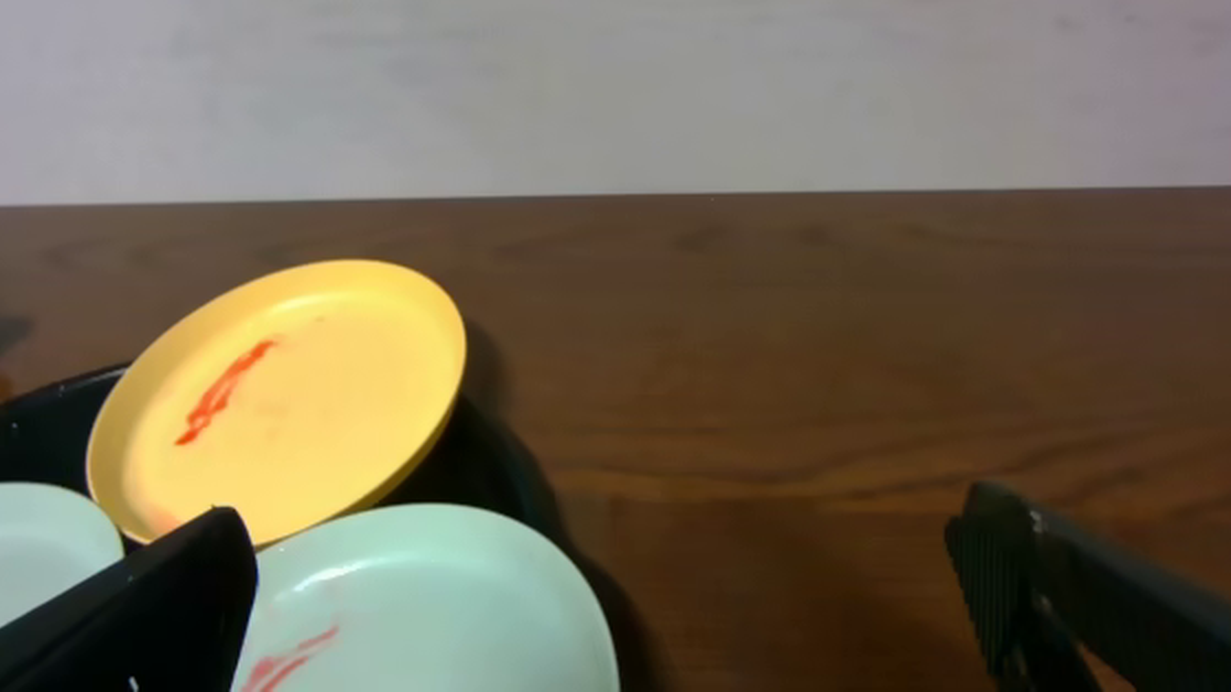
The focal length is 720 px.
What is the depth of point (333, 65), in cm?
57.4
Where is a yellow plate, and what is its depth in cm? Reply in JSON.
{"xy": [282, 395], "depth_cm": 36.0}
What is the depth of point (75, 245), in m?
0.615
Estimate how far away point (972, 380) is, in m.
0.377
